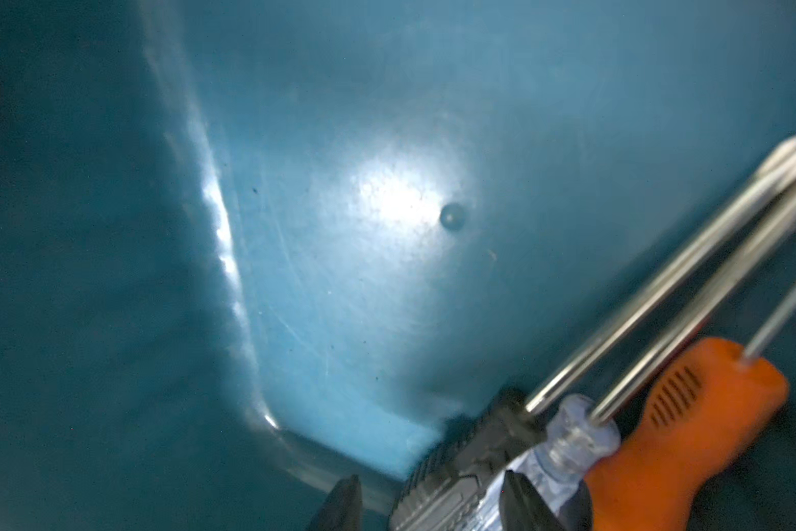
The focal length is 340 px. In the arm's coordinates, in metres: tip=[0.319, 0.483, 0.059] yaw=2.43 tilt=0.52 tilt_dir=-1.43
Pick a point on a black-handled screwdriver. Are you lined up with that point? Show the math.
Black-handled screwdriver: pixel (452, 477)
Where the gripper would land: (447, 469)
Error right in the picture ≈ 0.002 m
Error up in the picture ≈ -0.002 m
Picture right, in the arm's axes = (cos(yaw), sin(yaw)) = (cos(2.43), sin(2.43)) = (-0.757, 0.653)
Picture up, in the arm's axes = (-sin(yaw), cos(yaw)) = (-0.653, -0.757)
Move = error right * picture right + error up * picture up = 0.002 * (-0.757, 0.653) + (-0.002) * (-0.653, -0.757) = (0.000, 0.003) m
New position = tip + move = (0.319, 0.483) + (0.000, 0.003) = (0.319, 0.486) m
Distance to move = sqrt(0.000^2 + 0.003^2) = 0.003 m
Lined up (within 0.02 m)? 0.003 < 0.02, so yes
